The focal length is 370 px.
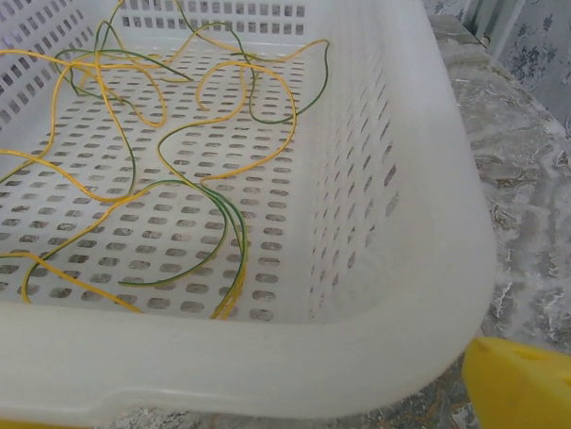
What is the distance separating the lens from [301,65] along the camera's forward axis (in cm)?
30.8

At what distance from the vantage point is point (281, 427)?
0.141 meters

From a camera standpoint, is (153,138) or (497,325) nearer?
(497,325)

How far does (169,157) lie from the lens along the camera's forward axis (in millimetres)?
233

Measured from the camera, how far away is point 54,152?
0.761 feet

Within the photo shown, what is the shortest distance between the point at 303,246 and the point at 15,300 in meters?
0.140

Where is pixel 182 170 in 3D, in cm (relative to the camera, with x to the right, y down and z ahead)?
(-6.3, -2.7, 22.5)

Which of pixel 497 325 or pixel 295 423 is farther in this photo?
pixel 497 325

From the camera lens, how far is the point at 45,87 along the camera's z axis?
0.251m

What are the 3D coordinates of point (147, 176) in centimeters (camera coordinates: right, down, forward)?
(-8.4, -2.3, 22.1)

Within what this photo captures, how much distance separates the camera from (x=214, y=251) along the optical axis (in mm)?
186

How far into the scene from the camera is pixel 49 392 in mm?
60

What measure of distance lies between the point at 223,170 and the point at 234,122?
0.050 meters

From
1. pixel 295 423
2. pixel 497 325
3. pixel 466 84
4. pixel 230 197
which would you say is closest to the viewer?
pixel 295 423

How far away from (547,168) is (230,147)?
21.0 cm

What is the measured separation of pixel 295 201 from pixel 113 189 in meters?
0.107

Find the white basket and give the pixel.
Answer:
[402, 200]

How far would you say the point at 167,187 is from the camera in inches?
8.51
